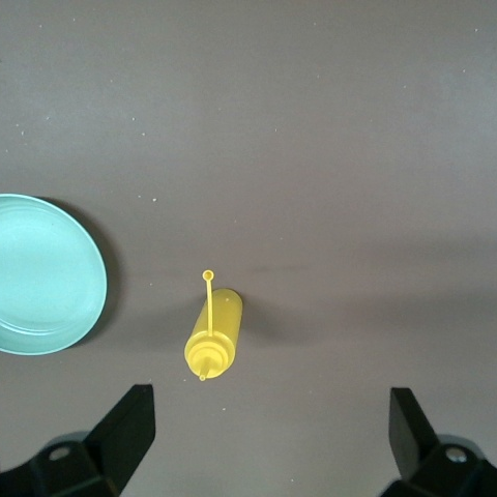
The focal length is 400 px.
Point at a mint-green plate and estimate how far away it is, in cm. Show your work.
Pixel: (36, 266)
Edges: (37, 199), (37, 353)
Apparent size = 353 − 199 = 154 px
Actual size ≈ 19.1 cm
Depth = focal length × actual size / apparent size = 400 × 19.1 / 154 = 49.6 cm
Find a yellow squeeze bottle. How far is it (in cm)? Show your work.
Pixel: (213, 339)
Edges: (196, 323), (238, 333)
Apparent size = √((238 − 196)² + (333 − 323)²) = 43 px
Actual size ≈ 4.4 cm
Depth = focal length × actual size / apparent size = 400 × 4.4 / 43 = 40.9 cm
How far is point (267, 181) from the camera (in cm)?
48.4
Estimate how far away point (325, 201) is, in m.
0.492
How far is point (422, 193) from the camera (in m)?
0.496
